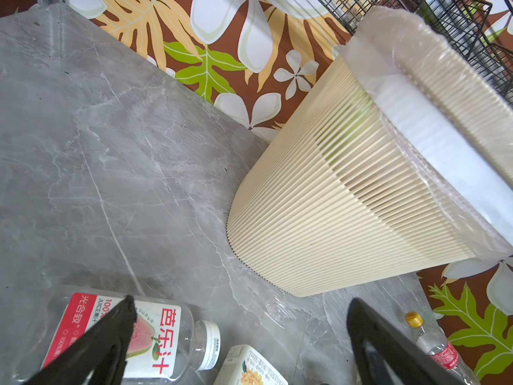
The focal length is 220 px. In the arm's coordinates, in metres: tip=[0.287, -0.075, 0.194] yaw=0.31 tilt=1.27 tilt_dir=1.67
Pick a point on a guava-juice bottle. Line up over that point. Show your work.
Guava-juice bottle: pixel (163, 330)
Where the gripper would land: (146, 352)
Gap right in the picture: about 0.010 m
Gap up in the picture: about 0.016 m
Picture right, in the arm's axes = (cos(yaw), sin(yaw)) = (cos(0.31), sin(0.31)) = (0.952, 0.305)
Picture up, in the arm's axes = (-sin(yaw), cos(yaw)) = (-0.305, 0.952)
Move = gap right * picture right + gap up * picture up = 0.010 * (0.952, 0.305) + 0.016 * (-0.305, 0.952) = (0.005, 0.018) m
New position = tip + move = (0.287, -0.075) + (0.005, 0.018) = (0.292, -0.057) m
Length of the move = sqrt(0.005^2 + 0.018^2) = 0.019 m
Lined up before moving (within 0.02 m)? 0.019 < 0.02, so yes
